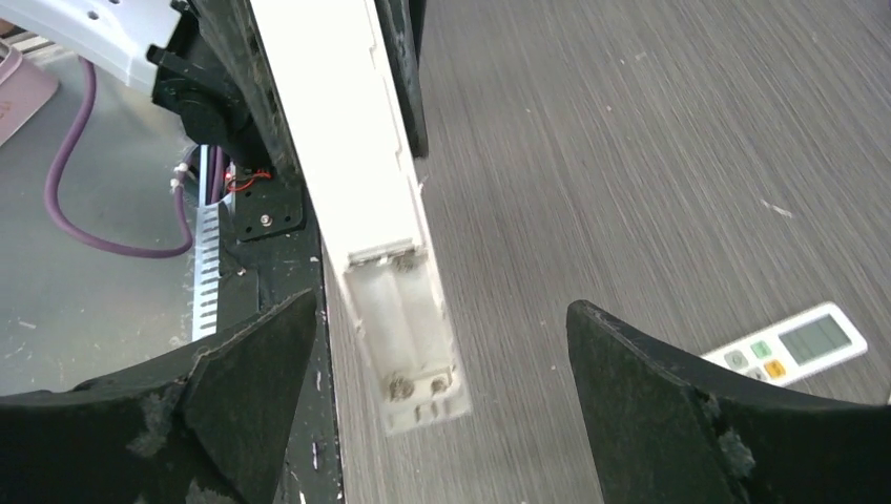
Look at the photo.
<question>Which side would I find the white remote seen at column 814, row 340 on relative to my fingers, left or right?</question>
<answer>right</answer>
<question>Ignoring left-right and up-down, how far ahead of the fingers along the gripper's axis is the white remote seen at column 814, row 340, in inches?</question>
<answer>2.5</answer>
